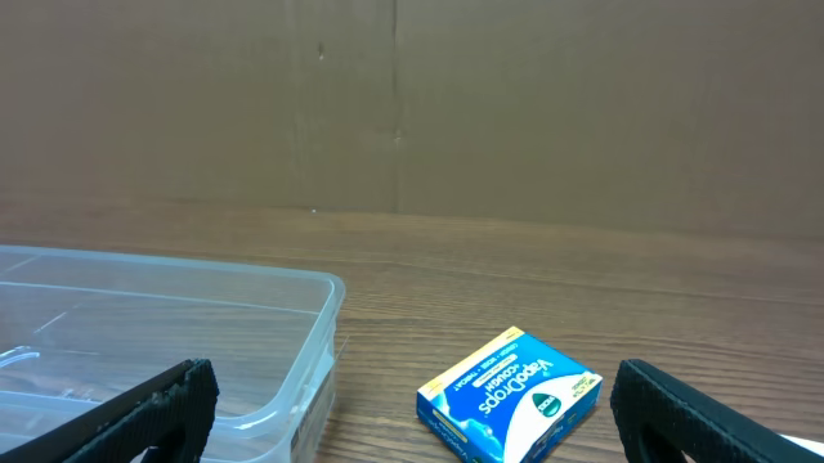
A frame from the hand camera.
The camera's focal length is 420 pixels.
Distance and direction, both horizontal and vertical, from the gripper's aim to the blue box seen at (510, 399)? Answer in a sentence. Lining the jaws up with the blue box seen at (510, 399) requires a translation of 6.8 centimeters right and 15.1 centimeters down.
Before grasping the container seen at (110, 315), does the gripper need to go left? yes
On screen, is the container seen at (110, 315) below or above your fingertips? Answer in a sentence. The container seen at (110, 315) appears above the fingertips in the picture.
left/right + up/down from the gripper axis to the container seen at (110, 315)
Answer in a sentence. To line the gripper up with the container seen at (110, 315) in its own frame, it should move 24.9 centimeters left and 13.7 centimeters down.
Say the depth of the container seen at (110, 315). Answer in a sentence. From where the picture was taken, the container seen at (110, 315) is about 34.4 centimeters away.
